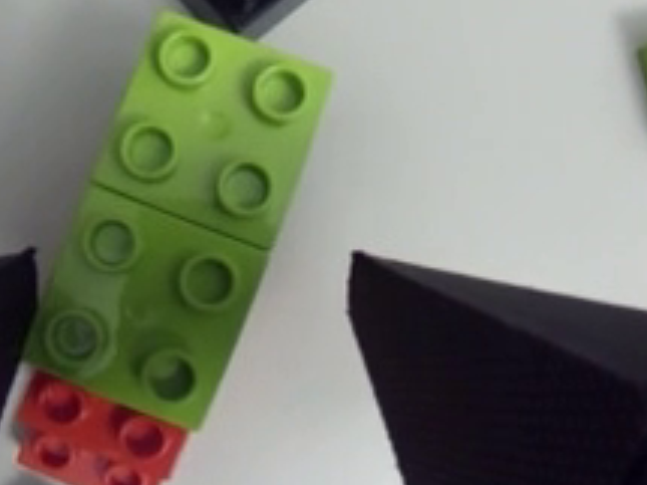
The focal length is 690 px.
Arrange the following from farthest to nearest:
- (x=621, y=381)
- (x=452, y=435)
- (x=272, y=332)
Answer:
(x=272, y=332)
(x=452, y=435)
(x=621, y=381)

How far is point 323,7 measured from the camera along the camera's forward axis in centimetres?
16.0

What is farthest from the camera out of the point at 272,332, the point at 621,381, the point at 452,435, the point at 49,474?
the point at 272,332

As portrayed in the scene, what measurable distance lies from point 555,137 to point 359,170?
2.09 inches

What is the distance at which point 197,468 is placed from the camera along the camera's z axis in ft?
0.496

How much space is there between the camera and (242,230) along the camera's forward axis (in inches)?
4.21

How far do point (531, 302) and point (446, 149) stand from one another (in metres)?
0.082

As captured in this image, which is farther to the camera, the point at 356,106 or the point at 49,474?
the point at 356,106

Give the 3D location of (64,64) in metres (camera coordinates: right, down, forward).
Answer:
(-0.061, -0.041, 0.149)

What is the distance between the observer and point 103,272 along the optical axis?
0.103m

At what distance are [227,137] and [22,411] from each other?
64 millimetres

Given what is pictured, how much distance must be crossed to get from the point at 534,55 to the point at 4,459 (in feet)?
0.538

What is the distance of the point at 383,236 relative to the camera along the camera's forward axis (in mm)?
160

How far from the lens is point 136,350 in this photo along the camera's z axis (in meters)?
0.103

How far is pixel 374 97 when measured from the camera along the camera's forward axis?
0.528ft

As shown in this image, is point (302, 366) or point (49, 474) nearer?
point (49, 474)

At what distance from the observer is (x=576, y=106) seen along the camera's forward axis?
171 mm

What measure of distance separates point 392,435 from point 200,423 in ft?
0.109

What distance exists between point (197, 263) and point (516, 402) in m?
0.052

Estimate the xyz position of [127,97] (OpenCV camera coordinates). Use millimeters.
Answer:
(-31, -23, 105)

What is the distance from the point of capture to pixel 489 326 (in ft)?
0.270

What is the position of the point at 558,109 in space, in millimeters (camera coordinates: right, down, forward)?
(62, -32, 169)

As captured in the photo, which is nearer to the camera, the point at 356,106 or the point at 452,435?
the point at 452,435
